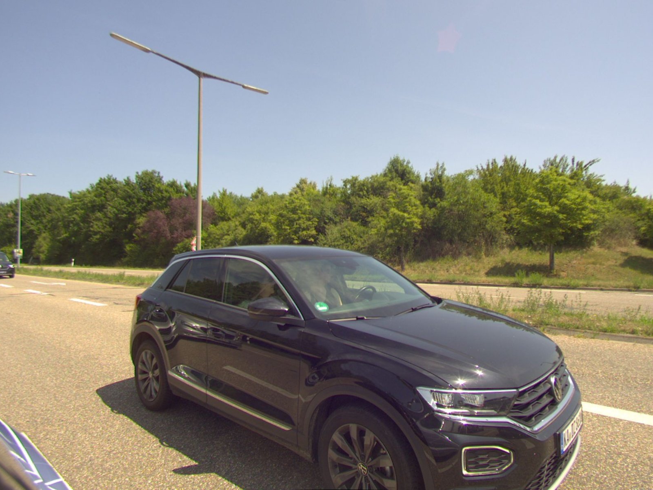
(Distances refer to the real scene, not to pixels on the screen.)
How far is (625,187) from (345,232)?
28.7 meters

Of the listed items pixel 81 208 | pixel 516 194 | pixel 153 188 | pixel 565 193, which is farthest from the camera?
pixel 81 208

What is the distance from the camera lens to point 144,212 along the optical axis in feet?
193

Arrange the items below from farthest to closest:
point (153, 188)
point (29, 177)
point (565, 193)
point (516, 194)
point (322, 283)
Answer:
point (153, 188)
point (29, 177)
point (516, 194)
point (565, 193)
point (322, 283)

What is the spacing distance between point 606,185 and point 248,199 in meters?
43.9

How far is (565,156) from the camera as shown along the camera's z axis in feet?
118

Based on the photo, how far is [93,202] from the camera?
60445mm

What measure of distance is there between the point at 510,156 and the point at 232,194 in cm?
3862

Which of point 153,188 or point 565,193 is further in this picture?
point 153,188

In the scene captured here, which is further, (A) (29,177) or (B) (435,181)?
(A) (29,177)

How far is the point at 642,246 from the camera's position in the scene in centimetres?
3048

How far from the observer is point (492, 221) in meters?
28.2

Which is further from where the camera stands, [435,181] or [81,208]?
[81,208]

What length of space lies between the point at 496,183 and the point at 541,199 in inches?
289

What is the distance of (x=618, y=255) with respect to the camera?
2696 cm

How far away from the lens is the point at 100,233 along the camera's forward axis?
194 ft

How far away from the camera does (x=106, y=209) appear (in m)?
63.2

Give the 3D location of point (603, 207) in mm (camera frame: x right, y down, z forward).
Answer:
(19654, -2566, 28031)

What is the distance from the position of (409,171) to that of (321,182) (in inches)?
347

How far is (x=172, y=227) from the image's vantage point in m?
47.3

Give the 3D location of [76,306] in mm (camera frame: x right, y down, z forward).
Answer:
(-7187, 1729, 12055)

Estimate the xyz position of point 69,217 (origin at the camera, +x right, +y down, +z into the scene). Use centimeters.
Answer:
(-4206, -438, 6857)

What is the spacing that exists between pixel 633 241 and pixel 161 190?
1897 inches
